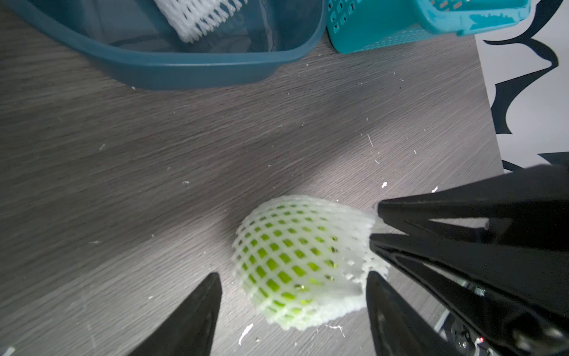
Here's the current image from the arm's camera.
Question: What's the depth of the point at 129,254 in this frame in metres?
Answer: 0.132 meters

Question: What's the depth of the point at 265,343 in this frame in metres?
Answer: 0.174 meters

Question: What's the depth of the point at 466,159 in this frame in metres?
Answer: 0.364 meters

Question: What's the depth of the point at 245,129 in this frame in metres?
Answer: 0.172 meters

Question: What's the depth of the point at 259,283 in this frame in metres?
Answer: 0.116 meters

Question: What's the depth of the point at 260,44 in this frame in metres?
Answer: 0.177 meters

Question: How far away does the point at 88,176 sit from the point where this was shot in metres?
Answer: 0.124 meters

